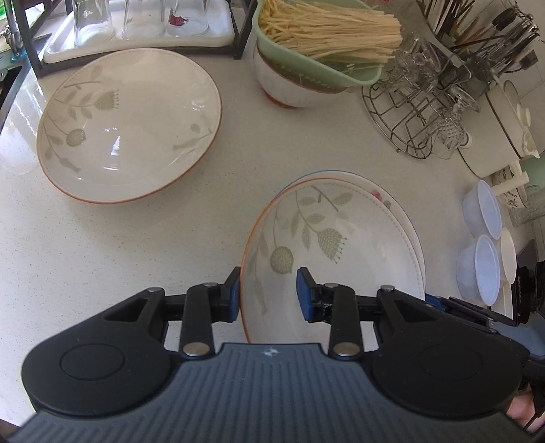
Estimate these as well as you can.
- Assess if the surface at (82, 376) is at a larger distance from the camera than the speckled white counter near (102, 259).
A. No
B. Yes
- A
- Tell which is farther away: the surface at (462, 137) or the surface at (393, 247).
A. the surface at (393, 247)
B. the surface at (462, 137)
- B
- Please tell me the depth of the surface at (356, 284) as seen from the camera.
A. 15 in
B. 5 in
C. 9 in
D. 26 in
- C
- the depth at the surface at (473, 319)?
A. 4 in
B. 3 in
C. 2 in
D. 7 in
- D
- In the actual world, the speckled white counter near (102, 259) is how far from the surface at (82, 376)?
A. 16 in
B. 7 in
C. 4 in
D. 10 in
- B
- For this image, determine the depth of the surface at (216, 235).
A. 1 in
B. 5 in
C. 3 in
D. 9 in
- D
